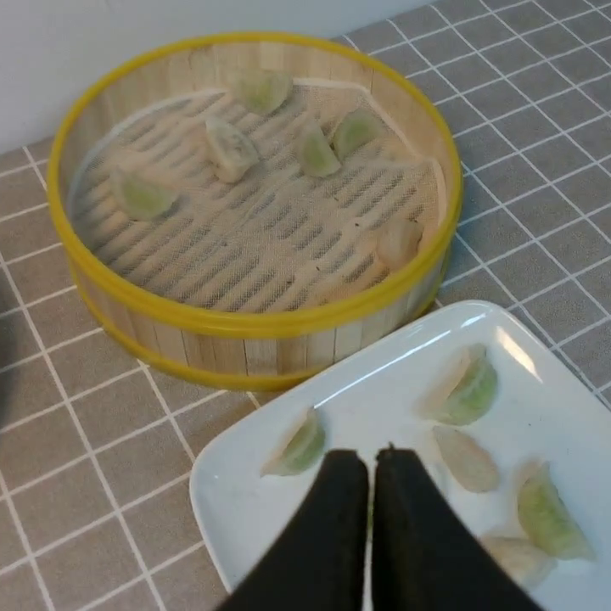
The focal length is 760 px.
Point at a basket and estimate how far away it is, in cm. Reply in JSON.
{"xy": [239, 333], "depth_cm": 41.6}
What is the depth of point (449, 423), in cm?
45.4
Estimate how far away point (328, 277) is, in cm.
48.0
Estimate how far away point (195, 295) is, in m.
0.456
